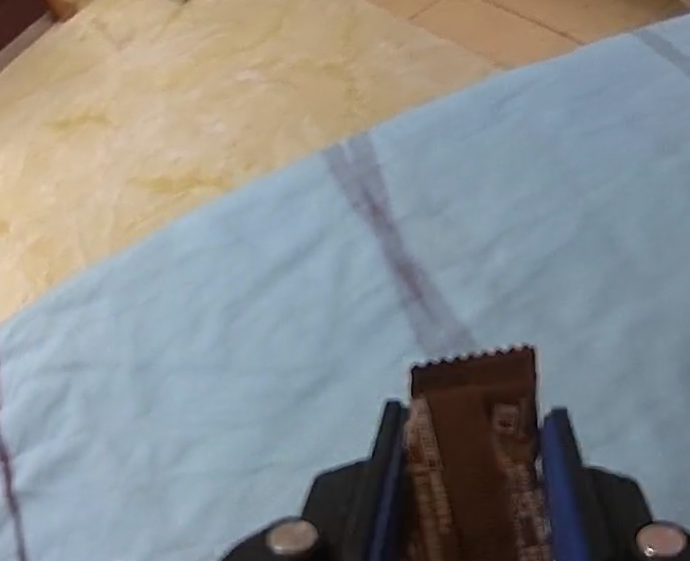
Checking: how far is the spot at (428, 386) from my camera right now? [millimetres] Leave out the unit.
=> 121
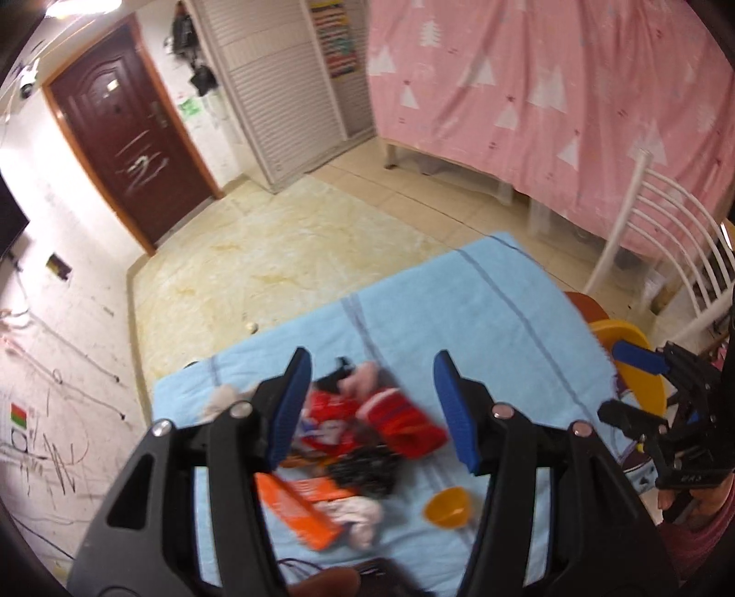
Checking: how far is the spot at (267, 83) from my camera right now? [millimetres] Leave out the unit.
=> 1426
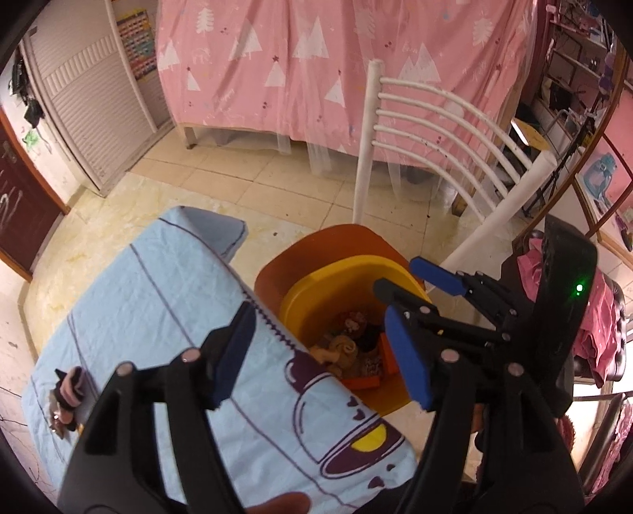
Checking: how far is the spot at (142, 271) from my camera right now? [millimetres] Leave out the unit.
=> 235
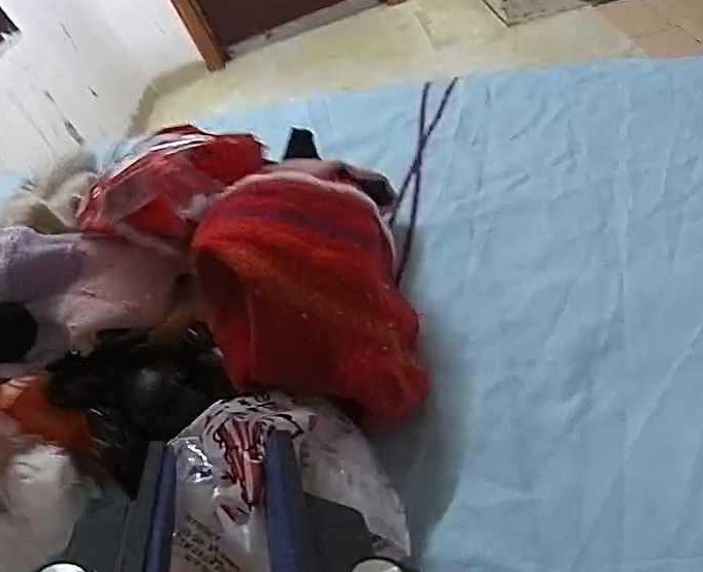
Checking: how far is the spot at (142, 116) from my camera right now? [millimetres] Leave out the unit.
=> 2455
